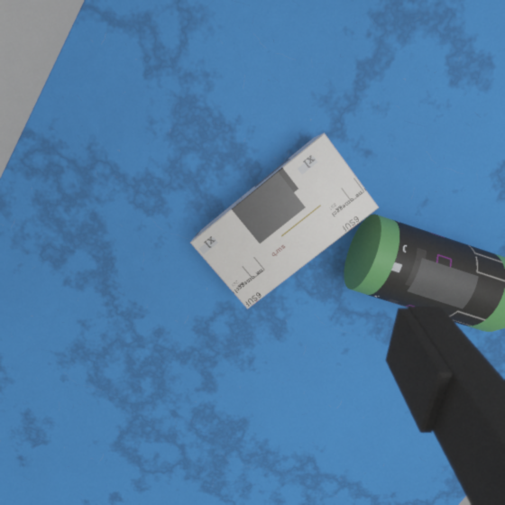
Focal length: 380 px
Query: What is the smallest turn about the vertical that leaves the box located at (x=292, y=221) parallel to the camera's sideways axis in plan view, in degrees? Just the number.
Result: 39
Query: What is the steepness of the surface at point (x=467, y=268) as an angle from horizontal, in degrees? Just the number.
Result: 30
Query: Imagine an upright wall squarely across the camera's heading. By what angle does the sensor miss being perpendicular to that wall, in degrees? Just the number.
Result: 12
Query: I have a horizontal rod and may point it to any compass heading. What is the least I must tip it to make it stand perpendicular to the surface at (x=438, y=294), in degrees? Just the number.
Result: 73
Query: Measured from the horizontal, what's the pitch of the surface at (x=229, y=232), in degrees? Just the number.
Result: 0
